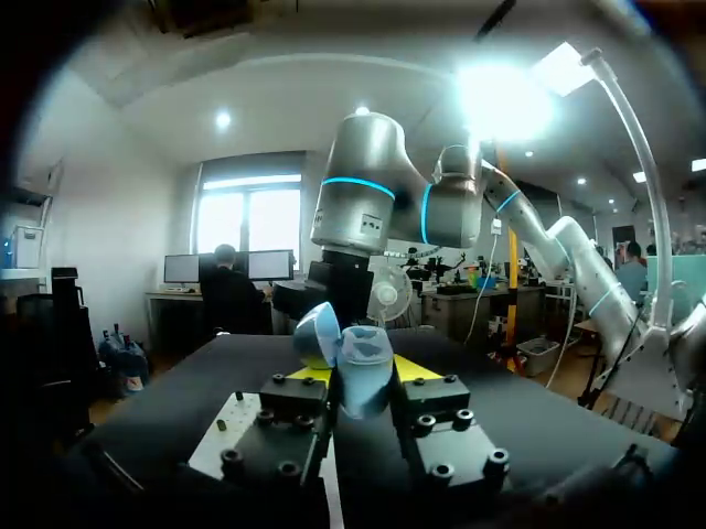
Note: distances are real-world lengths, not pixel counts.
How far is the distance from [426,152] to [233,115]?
98.47 inches

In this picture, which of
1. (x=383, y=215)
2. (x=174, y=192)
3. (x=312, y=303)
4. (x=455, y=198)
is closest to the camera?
(x=312, y=303)

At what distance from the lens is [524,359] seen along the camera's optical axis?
1.292m

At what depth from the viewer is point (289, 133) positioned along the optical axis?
7.509 feet

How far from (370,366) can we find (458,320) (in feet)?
5.242

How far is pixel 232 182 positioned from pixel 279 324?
2014 mm

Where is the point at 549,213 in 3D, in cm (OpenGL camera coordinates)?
(355.2, 107.3, -327.2)

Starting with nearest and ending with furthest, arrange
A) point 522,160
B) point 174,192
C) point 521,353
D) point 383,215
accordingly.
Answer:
point 383,215 → point 521,353 → point 174,192 → point 522,160

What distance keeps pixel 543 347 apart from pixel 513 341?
37.62 inches

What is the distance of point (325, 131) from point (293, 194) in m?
0.925

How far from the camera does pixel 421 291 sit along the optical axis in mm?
1858

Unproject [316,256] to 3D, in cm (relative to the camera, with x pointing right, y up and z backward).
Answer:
(-57.8, 16.3, -280.2)

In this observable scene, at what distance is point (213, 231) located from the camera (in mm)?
2658

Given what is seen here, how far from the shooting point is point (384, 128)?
25.1 centimetres

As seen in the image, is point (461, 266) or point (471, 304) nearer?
point (471, 304)

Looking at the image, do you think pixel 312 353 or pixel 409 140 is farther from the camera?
pixel 409 140

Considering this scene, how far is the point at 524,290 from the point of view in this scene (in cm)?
160.1

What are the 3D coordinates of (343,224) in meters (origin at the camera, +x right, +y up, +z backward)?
(-0.021, 0.049, -0.249)

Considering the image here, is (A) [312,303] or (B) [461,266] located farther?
(B) [461,266]

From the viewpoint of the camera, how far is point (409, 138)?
248.3cm

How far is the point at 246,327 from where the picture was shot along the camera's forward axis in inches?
61.20

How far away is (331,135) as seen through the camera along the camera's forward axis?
7.918ft

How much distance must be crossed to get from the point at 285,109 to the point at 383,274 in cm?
197.1
